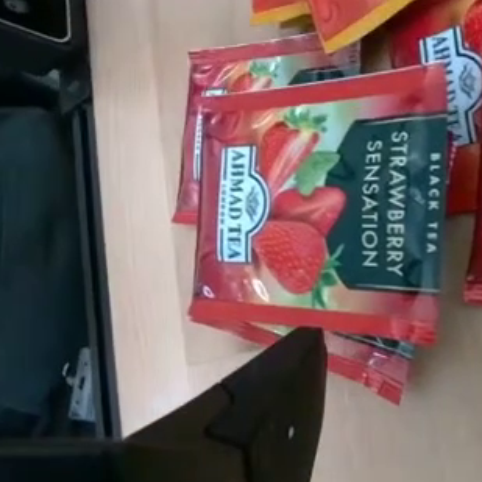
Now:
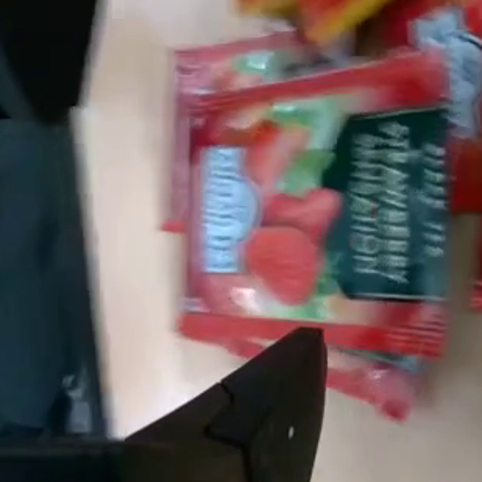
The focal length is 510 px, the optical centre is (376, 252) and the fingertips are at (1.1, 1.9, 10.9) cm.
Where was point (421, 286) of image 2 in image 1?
[417, 279]
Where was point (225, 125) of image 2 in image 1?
[238, 125]
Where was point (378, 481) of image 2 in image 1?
[372, 461]
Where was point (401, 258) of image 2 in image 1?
[398, 252]
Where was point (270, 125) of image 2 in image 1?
[281, 126]
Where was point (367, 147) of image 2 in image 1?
[370, 150]
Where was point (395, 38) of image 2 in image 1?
[400, 50]
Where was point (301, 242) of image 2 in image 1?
[308, 236]
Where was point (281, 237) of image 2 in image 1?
[289, 231]
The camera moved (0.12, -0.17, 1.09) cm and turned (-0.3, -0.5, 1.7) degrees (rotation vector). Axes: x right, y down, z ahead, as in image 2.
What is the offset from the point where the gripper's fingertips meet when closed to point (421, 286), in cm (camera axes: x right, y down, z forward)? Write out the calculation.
Same point in image 1: (417, 279)
Lens distortion: small
With the camera's turn undone = (417, 279) rotated by (0.3, 0.5, -1.7) degrees = (422, 275)
Parallax in y = 275 - 286 = -11 px
Pixels from centre = 275 - 252 = 23 px
Depth = (focal length * move down - pixels from centre * move ahead) / parallax = (510 * (-0.17) - 23 * 1.09) / (-11) = (-86.7 - 25.07) / (-11) = -111.77 / (-11) = 10.2 cm
Right of the camera = (x - centre x) * depth / focal length = (421 - 376) * 10.2 / 510 = 0.9 cm
Down from the camera = (y - centre y) * depth / focal length = (286 - 252) * 10.2 / 510 = 0.7 cm
Offset = (right, down, depth) - fingertips = (0.9, 0.7, 10.2) - (1.1, 1.9, 10.9) = (-0.2, -1.2, -0.7) cm
Is that point where the fingertips would close? maybe
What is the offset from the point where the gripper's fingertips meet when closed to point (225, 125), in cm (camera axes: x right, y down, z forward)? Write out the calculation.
Same point in image 1: (238, 125)
Lens distortion: small
With the camera's turn undone = (238, 125) rotated by (0.3, 0.5, -1.7) degrees = (239, 127)
Parallax in x = 239 - 225 = 14 px
Pixels from centre = 239 - 376 = -137 px
Depth = (focal length * move right - pixels from centre * move ahead) / parallax = (510 * 0.12 - (-137) * 1.09) / 14 = (61.2 - (-149.33)) / 14 = 210.53 / 14 = 15.0 cm
Right of the camera = (x - centre x) * depth / focal length = (225 - 376) * 15.0 / 510 = -4.4 cm
Down from the camera = (y - centre y) * depth / focal length = (125 - 252) * 15.0 / 510 = -3.7 cm
Offset = (right, down, depth) - fingertips = (-4.4, -3.7, 15.0) - (1.1, 1.9, 10.9) = (-5.5, -5.6, 4.1) cm
Is that point where the fingertips would close? no
